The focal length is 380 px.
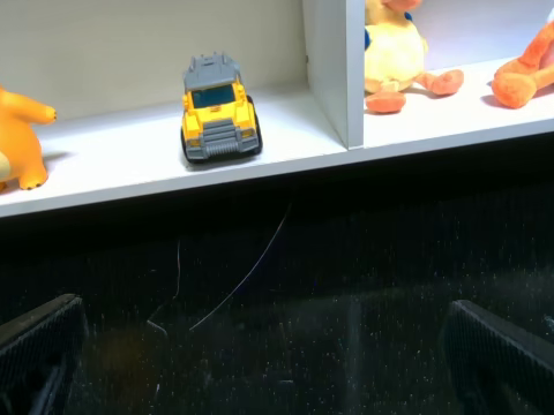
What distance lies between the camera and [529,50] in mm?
335

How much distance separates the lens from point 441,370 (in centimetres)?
24.2

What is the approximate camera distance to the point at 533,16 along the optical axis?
1.390 feet

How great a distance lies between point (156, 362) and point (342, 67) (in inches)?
10.16

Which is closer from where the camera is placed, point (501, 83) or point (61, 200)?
point (61, 200)

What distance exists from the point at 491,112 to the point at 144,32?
35.3 cm

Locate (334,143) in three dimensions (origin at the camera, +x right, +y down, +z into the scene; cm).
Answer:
(4.6, -5.3, 31.5)

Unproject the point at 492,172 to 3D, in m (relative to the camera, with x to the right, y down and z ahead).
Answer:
(0.233, -0.038, 0.430)

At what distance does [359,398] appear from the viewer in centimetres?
23.1

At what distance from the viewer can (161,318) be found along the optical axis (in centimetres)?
29.5

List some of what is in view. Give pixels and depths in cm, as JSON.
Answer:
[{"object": "divider", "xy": [332, 69], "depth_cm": 31.8}]

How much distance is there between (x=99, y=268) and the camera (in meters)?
0.357

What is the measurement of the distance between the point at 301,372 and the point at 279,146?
176 millimetres

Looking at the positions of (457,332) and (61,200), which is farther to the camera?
(61,200)

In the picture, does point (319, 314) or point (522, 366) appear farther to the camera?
point (319, 314)

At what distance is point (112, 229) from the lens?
41.3cm

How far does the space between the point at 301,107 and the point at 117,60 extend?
22.3cm

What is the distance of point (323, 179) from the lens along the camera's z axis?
461 millimetres
